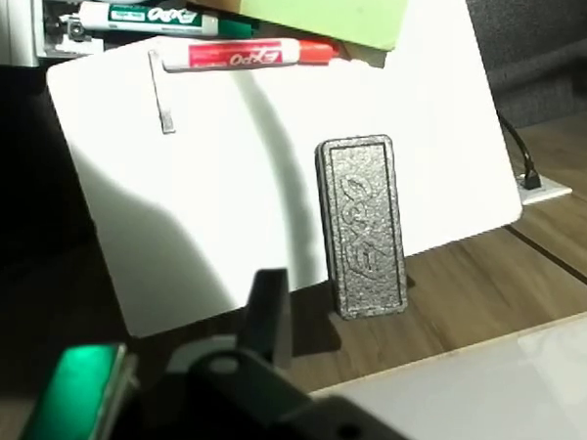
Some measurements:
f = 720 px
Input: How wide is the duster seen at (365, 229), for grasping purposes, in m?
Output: That'd be about 0.055 m.
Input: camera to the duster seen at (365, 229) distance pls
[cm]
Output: 50.8 cm or so.
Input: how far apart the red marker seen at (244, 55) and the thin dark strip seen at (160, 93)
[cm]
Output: approx 6.4 cm
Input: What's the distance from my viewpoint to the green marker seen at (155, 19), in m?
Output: Approximately 0.497 m.
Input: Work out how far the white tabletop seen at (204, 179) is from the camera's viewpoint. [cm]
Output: I'd estimate 51.2 cm.
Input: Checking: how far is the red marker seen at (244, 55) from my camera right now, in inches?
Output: It's 19.6 in away.
